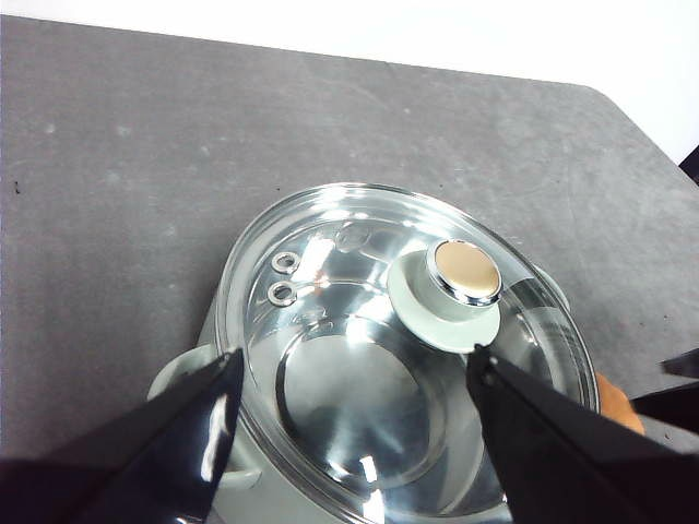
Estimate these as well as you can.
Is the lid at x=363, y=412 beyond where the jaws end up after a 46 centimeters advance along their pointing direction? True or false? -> False.
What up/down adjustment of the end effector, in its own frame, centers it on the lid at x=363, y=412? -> 17.2 centimeters down.
